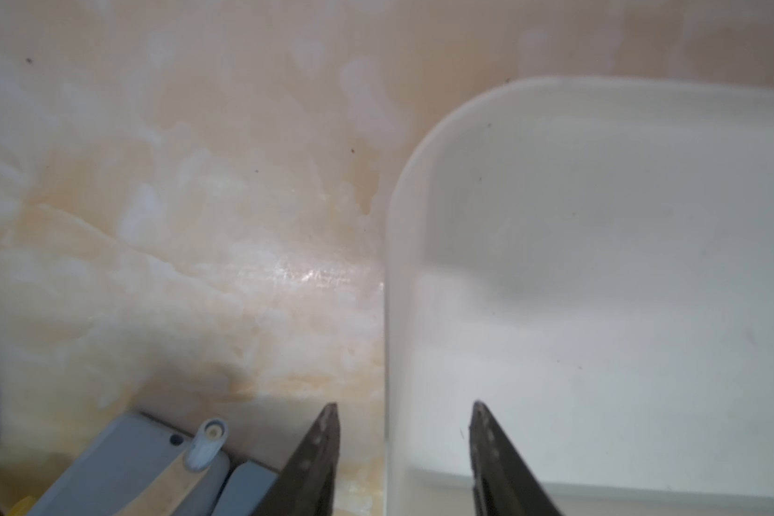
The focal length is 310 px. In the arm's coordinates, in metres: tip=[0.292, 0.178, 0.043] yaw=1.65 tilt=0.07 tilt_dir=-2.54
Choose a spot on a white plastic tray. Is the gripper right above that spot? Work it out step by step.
White plastic tray: pixel (624, 228)
Where the gripper would land: (410, 353)
Error right in the image ≈ 0.068 m
Error up in the image ≈ 0.052 m
Image right, in the arm's axes = (cos(yaw), sin(yaw)) = (cos(1.65), sin(1.65)) = (-0.079, 0.997)
Image up, in the arm's axes = (-sin(yaw), cos(yaw)) = (-0.997, -0.079)
Move = error right × image right + error up × image up = 0.068 × (-0.079, 0.997) + 0.052 × (-0.997, -0.079) = (-0.057, 0.064) m
New position = tip + move = (0.292, 0.178) + (-0.057, 0.064) = (0.235, 0.242) m
Length of the move = √((-0.057)² + 0.064²) = 0.086 m
Lined up (within 0.02 m)? 0.086 ≥ 0.02, so no
